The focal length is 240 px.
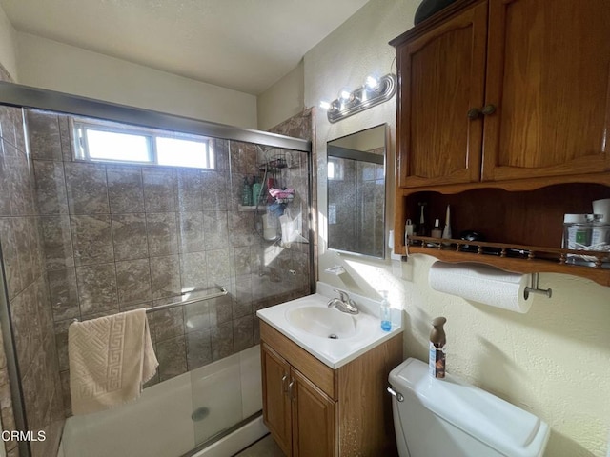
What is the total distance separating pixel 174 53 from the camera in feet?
5.65

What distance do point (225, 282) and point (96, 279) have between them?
2.90 ft

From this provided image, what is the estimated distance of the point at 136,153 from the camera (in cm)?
180

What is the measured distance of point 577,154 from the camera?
0.61 m

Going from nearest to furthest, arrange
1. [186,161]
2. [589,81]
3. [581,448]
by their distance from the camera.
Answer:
1. [589,81]
2. [581,448]
3. [186,161]

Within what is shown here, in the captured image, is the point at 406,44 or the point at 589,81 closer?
the point at 589,81

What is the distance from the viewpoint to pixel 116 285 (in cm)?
175

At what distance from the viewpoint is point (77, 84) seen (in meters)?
1.64

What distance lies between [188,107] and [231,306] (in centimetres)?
176

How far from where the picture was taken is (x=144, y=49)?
5.44ft

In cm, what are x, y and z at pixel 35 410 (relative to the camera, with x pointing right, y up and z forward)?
(-127, -86, 114)

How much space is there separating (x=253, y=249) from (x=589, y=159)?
206 cm

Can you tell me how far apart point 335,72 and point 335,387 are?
1.76 meters

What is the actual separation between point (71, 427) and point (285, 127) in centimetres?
252

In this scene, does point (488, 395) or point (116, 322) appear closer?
point (488, 395)

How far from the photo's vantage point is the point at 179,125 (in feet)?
4.62

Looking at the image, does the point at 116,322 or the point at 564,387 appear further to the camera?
the point at 116,322

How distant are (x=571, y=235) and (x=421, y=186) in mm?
434

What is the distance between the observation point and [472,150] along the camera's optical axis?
791 mm

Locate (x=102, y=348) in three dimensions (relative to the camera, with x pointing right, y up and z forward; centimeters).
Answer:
(-115, -69, 138)

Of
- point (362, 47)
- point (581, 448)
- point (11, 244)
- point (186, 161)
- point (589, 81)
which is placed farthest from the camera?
point (186, 161)

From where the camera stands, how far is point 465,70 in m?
0.80

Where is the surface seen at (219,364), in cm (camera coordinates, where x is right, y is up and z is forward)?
(-73, -116, 207)
